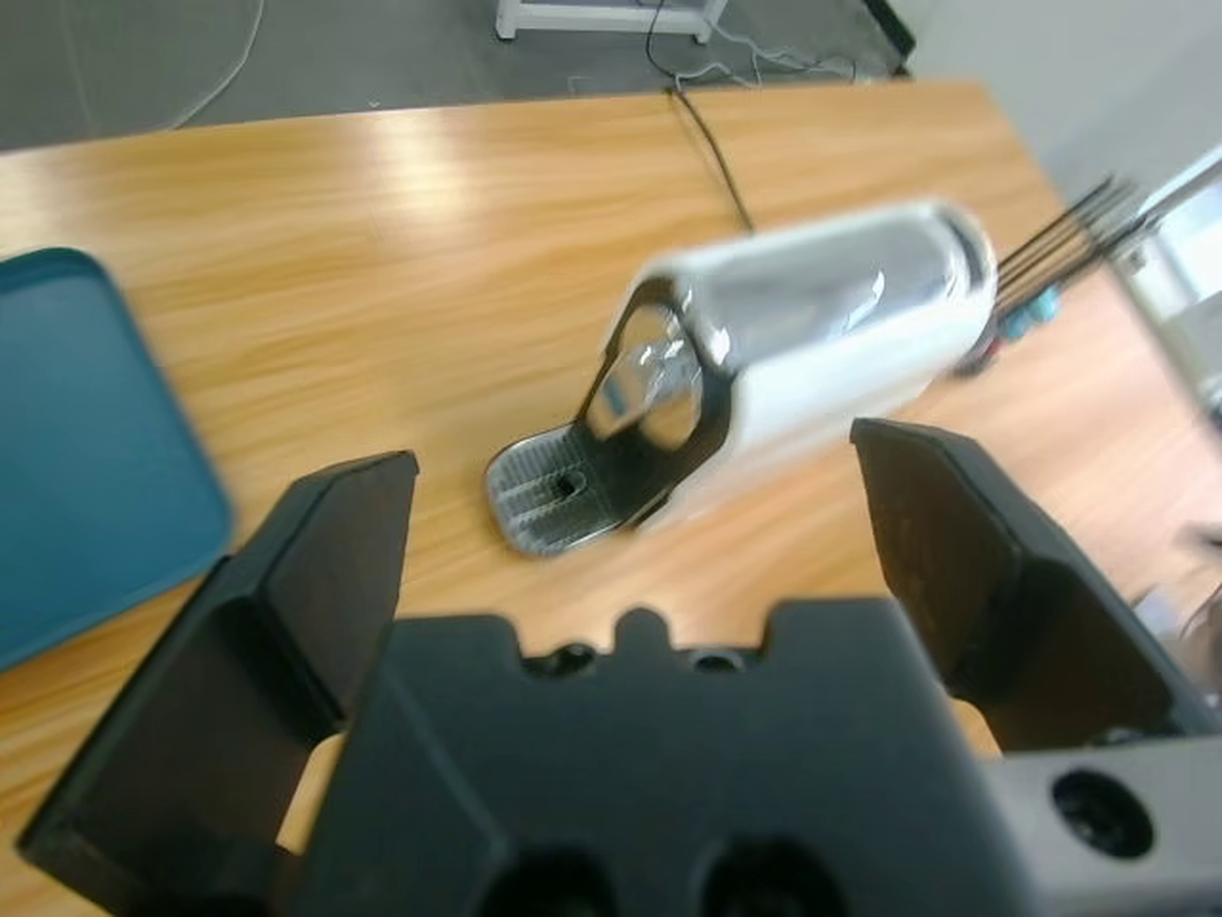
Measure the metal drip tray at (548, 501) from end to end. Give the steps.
Real size ≈ 8.0 cm
Endpoints: (521, 442), (573, 545)
Apparent size = sqrt((573 - 521)^2 + (545 - 442)^2) = 115 px
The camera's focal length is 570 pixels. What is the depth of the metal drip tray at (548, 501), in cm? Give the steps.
Depth = focal length * real size / apparent size = 570 * 8.0 / 115 = 39.7 cm
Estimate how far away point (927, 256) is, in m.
0.292
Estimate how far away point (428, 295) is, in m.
0.439
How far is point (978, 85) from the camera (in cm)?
81.9
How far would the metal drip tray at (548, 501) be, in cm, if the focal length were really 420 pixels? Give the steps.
Depth = focal length * real size / apparent size = 420 * 8.0 / 115 = 29.2 cm
